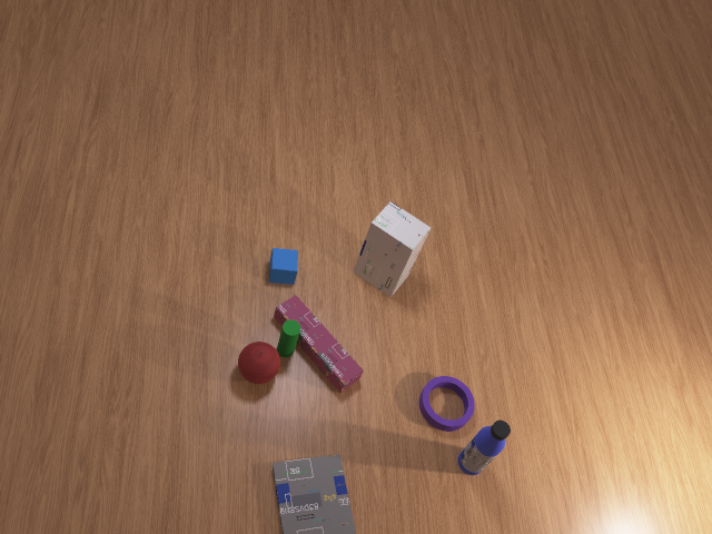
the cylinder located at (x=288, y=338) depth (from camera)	138 cm.
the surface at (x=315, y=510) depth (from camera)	128 cm.
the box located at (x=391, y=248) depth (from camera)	145 cm.
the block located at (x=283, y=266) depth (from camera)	149 cm.
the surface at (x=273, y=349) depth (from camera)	137 cm.
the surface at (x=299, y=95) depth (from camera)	183 cm.
